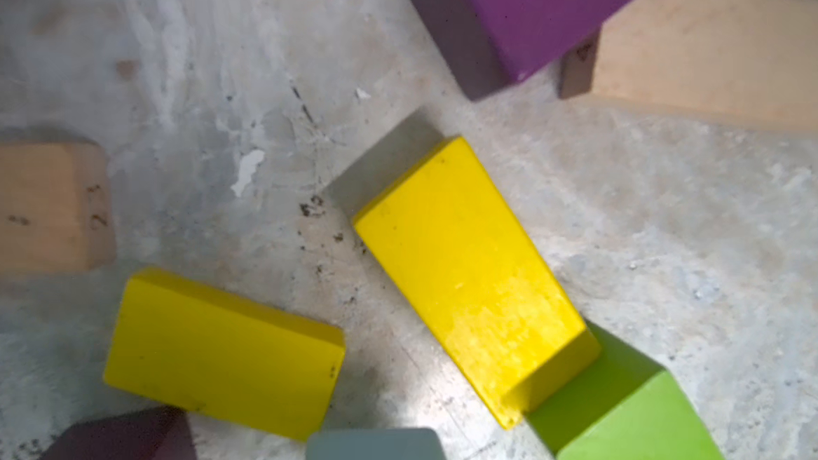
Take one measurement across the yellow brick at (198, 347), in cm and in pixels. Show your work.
Actual size ~ 5.0 cm
Edge pixels: (117, 322), (333, 391)
Apparent size = sqrt((333 - 117)**2 + (391 - 322)**2) = 227 px
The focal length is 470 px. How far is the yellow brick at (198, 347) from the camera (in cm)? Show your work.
Distance = focal length * actual size / apparent size = 470 * 5.0 / 227 = 10.4 cm
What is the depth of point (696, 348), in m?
0.132
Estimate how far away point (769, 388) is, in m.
0.137
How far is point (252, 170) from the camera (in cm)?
11.2
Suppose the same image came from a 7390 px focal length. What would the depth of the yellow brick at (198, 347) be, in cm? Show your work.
Distance = focal length * actual size / apparent size = 7390 * 5.0 / 227 = 162.8 cm
